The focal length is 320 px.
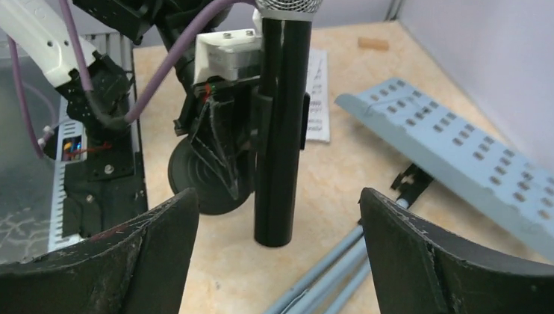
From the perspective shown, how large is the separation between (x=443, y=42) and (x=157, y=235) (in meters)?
0.890

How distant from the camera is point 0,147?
21.24 inches

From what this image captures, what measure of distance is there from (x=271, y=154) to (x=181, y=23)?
0.171 metres

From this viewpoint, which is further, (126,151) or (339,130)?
(339,130)

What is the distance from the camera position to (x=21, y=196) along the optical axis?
1.617 feet

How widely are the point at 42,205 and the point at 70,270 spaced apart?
52.6 centimetres

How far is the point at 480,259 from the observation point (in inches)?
2.82

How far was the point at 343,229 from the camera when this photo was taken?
0.510 metres

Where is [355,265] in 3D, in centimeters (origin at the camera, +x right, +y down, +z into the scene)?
(11.6, 15.8, 47.2)

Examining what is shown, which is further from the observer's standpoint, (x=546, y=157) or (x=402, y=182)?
(x=546, y=157)

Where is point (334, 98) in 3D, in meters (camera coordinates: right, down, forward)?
(0.122, -0.125, 0.684)

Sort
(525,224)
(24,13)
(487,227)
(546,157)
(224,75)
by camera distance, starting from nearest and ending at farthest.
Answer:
(224,75) < (24,13) < (525,224) < (487,227) < (546,157)

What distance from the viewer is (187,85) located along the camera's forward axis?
1.041 ft

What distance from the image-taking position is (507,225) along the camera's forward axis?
450 mm

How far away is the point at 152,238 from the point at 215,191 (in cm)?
29.5

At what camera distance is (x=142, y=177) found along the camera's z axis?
0.540 m

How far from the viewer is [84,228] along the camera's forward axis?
469mm

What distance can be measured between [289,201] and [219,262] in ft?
0.800

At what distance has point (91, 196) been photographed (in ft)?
1.638

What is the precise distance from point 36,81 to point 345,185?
2.052ft

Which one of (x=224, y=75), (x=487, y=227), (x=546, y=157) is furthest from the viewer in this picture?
(x=546, y=157)

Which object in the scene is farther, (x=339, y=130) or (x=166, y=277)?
(x=339, y=130)

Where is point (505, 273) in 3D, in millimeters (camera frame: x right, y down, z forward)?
(41, 21, 57)
